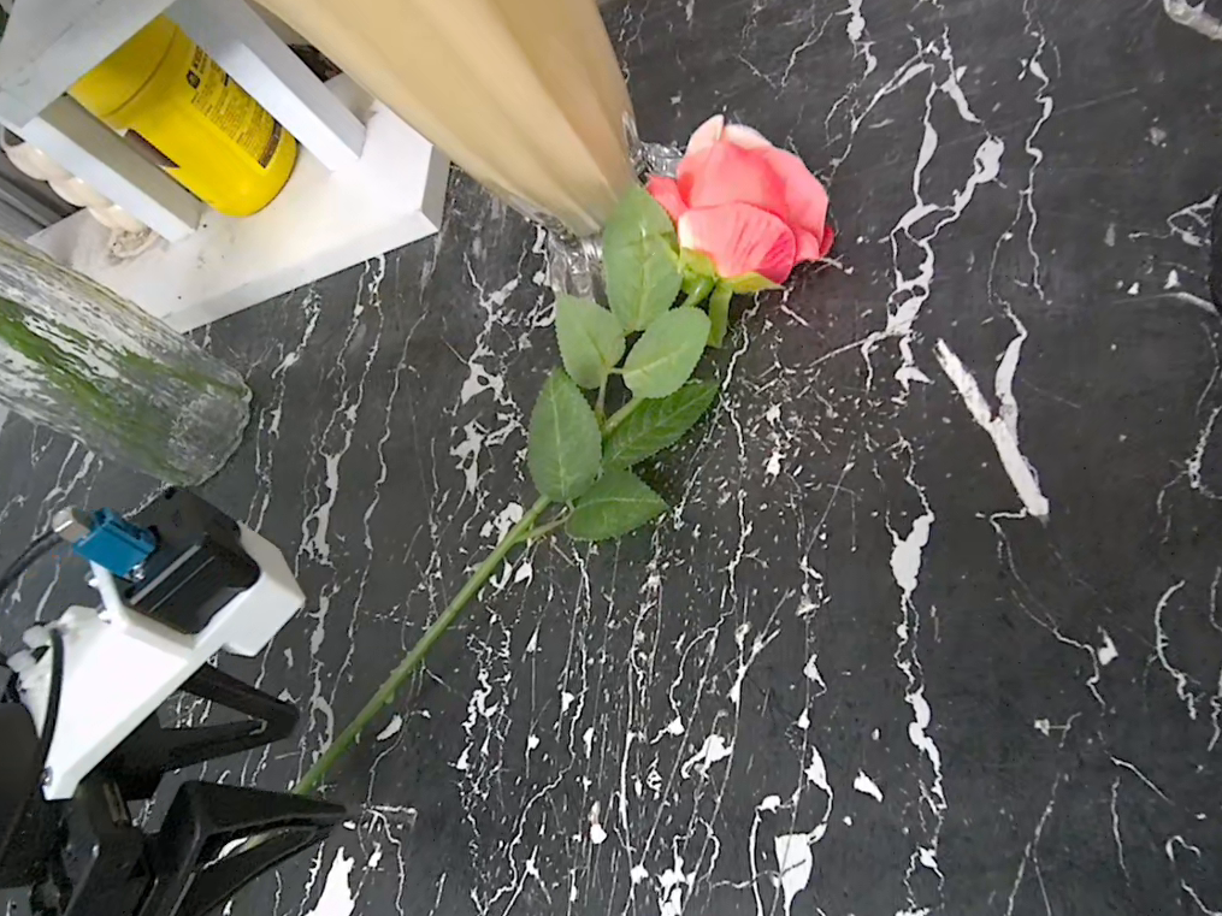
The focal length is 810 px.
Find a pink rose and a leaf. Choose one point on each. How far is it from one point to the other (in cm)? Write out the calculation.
Pink rose: at (745, 201), depth ≈ 32.5 cm
Leaf: at (568, 442), depth ≈ 35.6 cm
Offset in the image plane ≈ 11.5 cm
Depth offset = 35.6 - 32.5 = 3.1 cm
Straight-line distance = √(offset in the image plane² + depth offset²) = √(11.5² + 3.1²) = 11.9 cm
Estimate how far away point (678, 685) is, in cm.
31.9
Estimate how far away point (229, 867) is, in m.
0.317
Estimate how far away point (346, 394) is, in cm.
47.2
